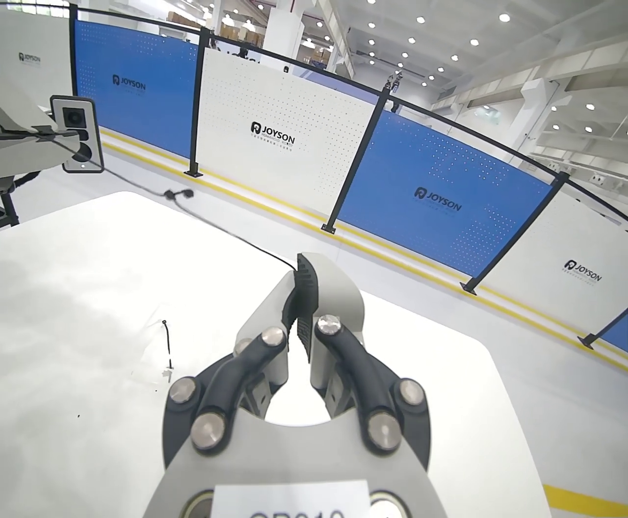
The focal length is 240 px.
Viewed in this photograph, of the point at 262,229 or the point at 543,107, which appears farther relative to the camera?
the point at 543,107

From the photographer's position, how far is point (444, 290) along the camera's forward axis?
205.7 cm

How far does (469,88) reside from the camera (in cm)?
441.6

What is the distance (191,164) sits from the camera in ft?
5.178

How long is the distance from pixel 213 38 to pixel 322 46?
395.2 cm

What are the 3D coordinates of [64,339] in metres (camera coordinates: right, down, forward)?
(-0.298, 0.106, 0.281)

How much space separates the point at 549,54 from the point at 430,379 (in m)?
5.117

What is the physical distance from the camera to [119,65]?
136.2cm

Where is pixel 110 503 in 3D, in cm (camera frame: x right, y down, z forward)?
(-17.1, 21.8, 18.6)

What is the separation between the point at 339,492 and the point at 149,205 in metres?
0.658

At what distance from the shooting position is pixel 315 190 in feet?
4.950

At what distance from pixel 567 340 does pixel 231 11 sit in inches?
254.59

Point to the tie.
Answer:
(168, 339)

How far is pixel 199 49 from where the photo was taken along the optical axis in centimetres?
127.7

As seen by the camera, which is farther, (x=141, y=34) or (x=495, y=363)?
(x=495, y=363)

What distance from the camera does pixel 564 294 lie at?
1907 millimetres

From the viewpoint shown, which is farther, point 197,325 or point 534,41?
point 534,41

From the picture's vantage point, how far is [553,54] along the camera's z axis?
2.927 meters
